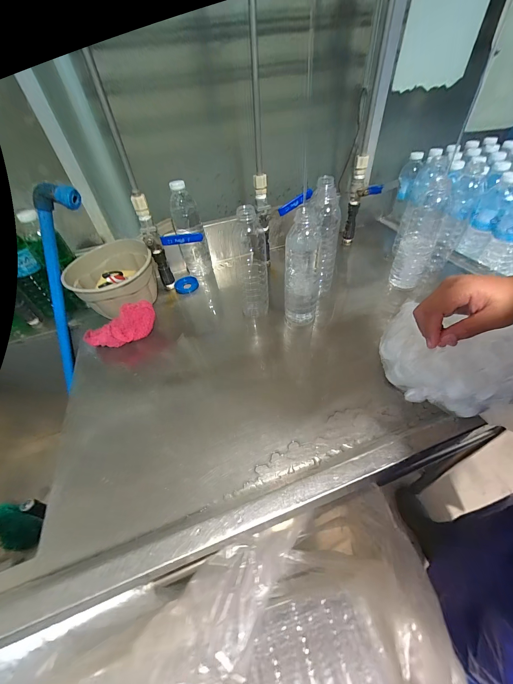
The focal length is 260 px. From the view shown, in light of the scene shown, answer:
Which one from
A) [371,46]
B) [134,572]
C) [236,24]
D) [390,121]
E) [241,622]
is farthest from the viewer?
[390,121]

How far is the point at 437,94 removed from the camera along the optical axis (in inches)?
25.75

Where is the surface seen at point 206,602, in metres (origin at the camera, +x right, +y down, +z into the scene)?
(-0.063, 0.332, 0.329)

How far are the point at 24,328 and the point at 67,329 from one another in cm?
11.8

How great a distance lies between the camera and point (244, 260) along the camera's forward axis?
2.376 feet

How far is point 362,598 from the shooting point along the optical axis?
450 millimetres

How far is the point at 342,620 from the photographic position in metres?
0.501

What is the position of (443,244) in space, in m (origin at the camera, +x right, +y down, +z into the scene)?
(0.396, -0.207, 0.549)

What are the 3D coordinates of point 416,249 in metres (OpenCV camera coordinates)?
(0.307, -0.177, 0.496)

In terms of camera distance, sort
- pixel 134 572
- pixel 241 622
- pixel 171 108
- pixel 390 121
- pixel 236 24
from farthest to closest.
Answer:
pixel 171 108
pixel 390 121
pixel 236 24
pixel 241 622
pixel 134 572

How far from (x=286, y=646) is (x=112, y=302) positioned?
30.27 inches

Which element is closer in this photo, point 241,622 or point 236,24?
point 241,622

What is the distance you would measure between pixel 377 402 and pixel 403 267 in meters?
0.305

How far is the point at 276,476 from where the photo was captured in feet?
1.078

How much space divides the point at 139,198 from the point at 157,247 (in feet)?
0.317

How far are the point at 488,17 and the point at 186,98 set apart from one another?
2.360 feet

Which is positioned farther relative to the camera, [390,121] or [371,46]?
[390,121]

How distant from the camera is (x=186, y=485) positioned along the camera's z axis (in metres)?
0.333

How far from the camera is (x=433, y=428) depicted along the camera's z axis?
353mm

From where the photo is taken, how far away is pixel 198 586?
1.106ft

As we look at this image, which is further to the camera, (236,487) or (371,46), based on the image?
(371,46)

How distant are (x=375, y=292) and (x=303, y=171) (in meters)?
0.389

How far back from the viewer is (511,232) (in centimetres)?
54.1
